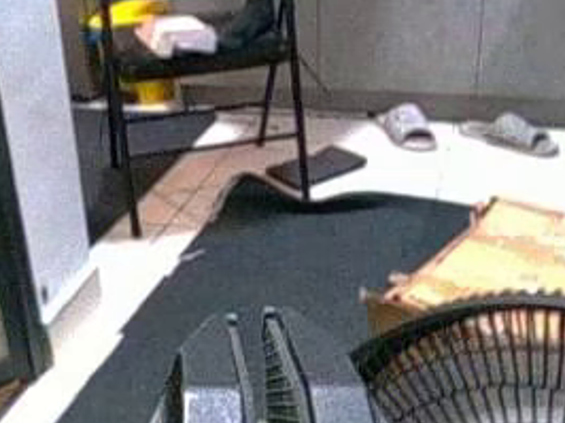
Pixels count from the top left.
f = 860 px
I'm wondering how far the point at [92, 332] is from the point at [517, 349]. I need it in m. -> 1.16
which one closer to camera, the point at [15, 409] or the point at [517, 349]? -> point at [517, 349]
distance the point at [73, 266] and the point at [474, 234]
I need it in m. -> 0.69
